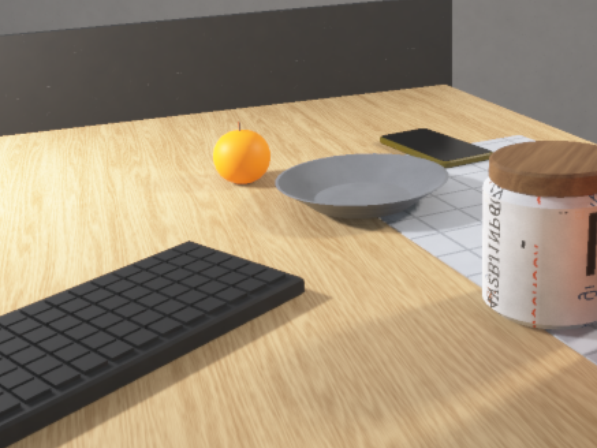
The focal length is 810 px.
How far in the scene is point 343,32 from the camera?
3.990 feet

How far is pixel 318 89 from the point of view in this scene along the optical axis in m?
1.235

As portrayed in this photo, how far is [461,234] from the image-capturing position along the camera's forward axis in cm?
68.2

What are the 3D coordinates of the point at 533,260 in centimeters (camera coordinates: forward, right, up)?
(50.2, 14.5, -2.2)

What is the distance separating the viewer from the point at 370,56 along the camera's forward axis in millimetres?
1239

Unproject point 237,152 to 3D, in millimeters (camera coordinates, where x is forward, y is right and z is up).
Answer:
(826, -62, 73)

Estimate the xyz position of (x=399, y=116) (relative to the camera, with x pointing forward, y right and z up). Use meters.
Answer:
(1.099, 0.137, 0.145)

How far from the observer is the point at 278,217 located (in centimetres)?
75.3

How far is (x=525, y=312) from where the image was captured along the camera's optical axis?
517 millimetres

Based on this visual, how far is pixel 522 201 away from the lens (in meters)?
0.495

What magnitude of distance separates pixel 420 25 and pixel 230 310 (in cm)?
81.9

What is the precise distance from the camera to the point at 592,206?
0.485 meters

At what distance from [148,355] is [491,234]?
229 millimetres

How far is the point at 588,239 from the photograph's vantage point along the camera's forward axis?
1.613 feet
